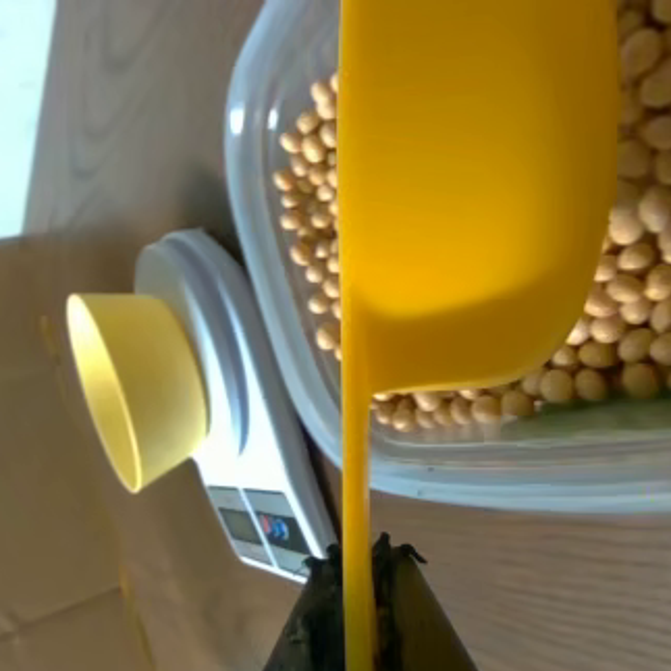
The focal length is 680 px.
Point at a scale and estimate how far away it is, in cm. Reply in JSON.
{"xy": [252, 458], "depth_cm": 38.5}
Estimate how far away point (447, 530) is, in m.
0.280
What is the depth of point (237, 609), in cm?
58.7
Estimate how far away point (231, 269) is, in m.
0.367
